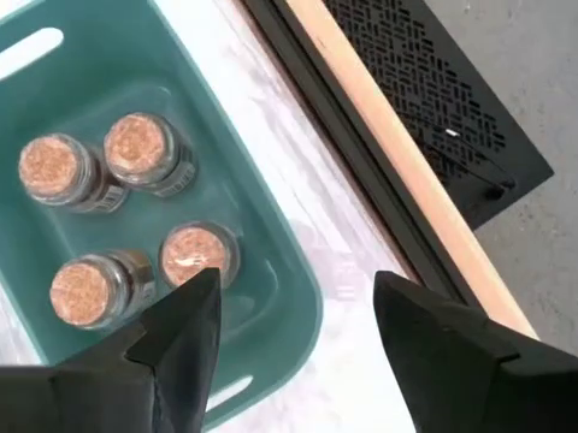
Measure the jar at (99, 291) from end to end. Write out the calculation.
Real size ≈ 5.3 cm
Endpoints: (51, 298), (155, 283)
Apparent size = √((155 - 51)² + (298 - 283)²) = 105 px
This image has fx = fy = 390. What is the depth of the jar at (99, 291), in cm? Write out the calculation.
Distance = focal length · real size / apparent size = 390 · 5.3 / 105 = 19.7 cm
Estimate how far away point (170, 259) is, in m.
0.19
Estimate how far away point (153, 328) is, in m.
0.07
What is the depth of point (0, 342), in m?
0.25
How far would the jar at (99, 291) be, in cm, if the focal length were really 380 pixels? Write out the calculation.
Distance = focal length · real size / apparent size = 380 · 5.3 / 105 = 19.2 cm
